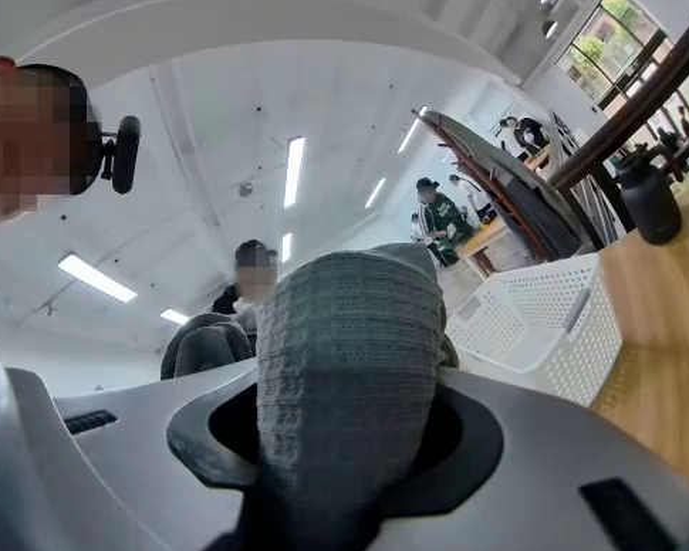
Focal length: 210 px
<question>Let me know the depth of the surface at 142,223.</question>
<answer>191 centimeters.</answer>
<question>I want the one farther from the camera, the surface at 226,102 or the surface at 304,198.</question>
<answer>The surface at 304,198.</answer>
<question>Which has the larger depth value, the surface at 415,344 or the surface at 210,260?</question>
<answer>The surface at 210,260.</answer>
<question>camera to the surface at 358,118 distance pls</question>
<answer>351 centimeters.</answer>
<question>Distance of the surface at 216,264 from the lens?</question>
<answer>372 centimeters.</answer>
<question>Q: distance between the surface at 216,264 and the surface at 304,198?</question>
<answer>226 centimeters.</answer>
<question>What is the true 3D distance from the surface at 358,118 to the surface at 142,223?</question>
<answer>398 centimeters.</answer>
